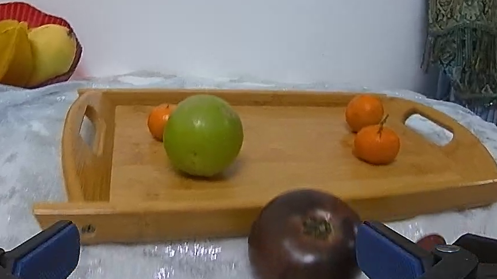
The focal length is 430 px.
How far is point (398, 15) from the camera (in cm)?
84.6
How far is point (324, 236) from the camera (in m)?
0.208
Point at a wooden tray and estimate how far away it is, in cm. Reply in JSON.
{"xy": [185, 221], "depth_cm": 24.5}
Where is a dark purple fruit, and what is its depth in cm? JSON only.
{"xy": [304, 245], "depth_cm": 20.5}
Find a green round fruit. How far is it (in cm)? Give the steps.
Position in the image: (203, 135)
Edge pixels: (203, 94), (203, 178)
Size in pixels = 178 - 94 = 84 px
Actual size ≈ 6.0 cm
Distance from the camera = focal length × actual size / size in pixels = 430 × 6.0 / 84 = 30.7 cm
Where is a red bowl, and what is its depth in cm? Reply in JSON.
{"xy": [11, 44], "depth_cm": 47.2}
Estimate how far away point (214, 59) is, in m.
0.793
